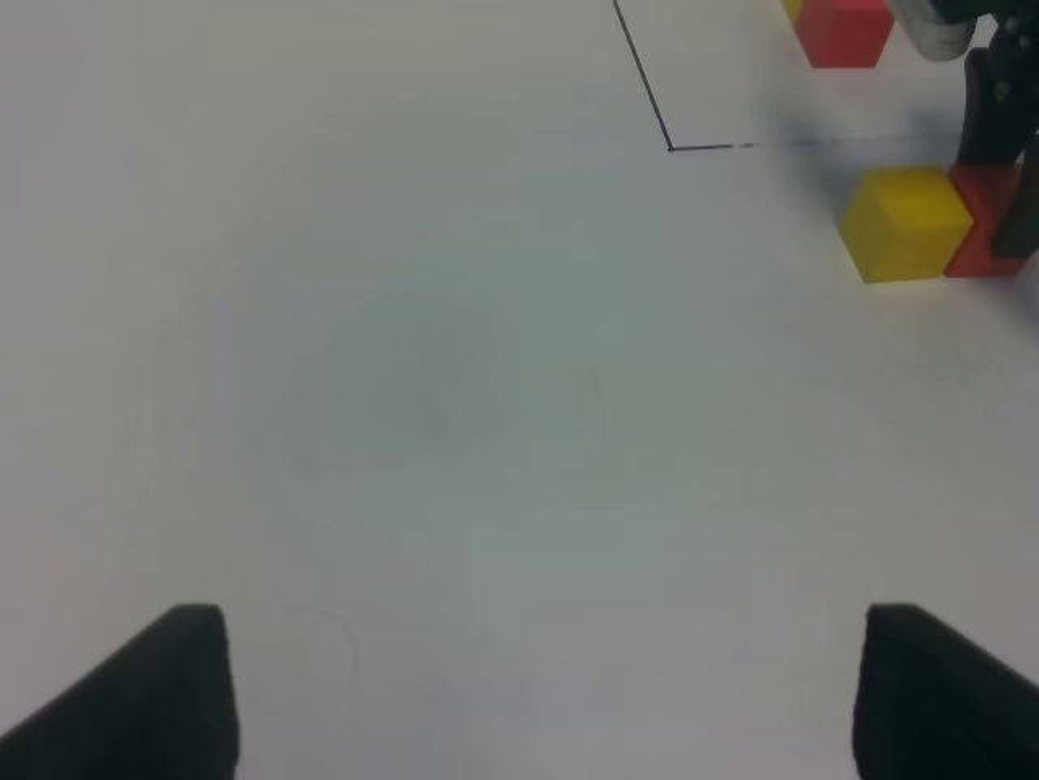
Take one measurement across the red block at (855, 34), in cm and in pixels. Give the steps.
Real span ≈ 5.3 cm
Edges: (797, 34), (888, 34)
Span in pixels = 888 - 797 = 91 px
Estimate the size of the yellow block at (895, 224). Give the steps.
Real span ≈ 6.3 cm
Edges: (841, 227), (971, 222)
Span in pixels = √((971 - 841)² + (227 - 222)²) = 130 px
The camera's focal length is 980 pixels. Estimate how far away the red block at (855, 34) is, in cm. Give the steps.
Distance = focal length · real span / span in pixels = 980 · 5.3 / 91 = 57.1 cm
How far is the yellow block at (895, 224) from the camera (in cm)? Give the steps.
Distance = focal length · real span / span in pixels = 980 · 6.3 / 130 = 47.5 cm
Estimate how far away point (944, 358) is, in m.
0.461
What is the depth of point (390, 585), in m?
0.369
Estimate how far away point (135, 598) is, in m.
0.358
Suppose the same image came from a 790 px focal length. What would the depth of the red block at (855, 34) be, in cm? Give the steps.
Distance = focal length · real span / span in pixels = 790 · 5.3 / 91 = 46.0 cm
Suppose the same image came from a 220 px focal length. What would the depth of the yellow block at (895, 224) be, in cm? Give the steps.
Distance = focal length · real span / span in pixels = 220 · 6.3 / 130 = 10.7 cm
